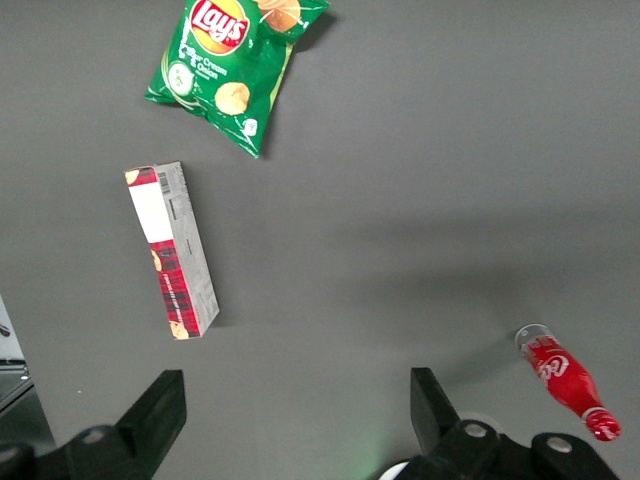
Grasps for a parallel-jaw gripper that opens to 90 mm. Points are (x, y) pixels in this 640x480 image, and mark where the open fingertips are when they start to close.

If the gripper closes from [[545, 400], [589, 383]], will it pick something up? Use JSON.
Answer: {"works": false, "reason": "misses"}

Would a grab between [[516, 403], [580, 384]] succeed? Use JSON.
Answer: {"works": false, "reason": "misses"}

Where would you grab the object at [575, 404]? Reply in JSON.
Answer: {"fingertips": [[560, 419], [627, 402]]}

